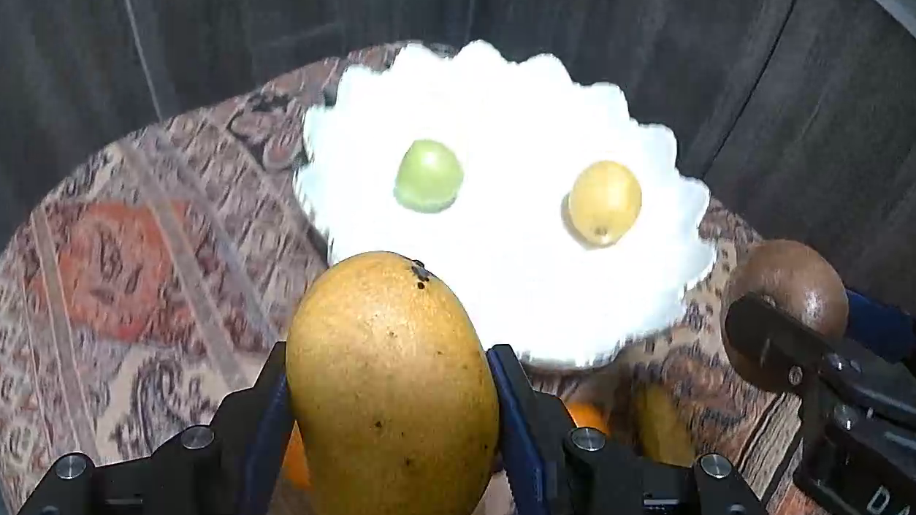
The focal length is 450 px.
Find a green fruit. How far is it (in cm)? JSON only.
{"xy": [427, 182], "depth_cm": 29.3}
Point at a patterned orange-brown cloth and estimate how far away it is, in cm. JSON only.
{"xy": [143, 295], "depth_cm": 26.5}
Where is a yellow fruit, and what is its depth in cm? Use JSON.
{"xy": [395, 404], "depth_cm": 8.6}
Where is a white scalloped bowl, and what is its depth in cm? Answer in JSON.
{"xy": [521, 126], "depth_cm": 36.0}
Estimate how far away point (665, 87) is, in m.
0.395
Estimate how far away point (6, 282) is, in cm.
25.4
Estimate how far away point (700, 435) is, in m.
0.222
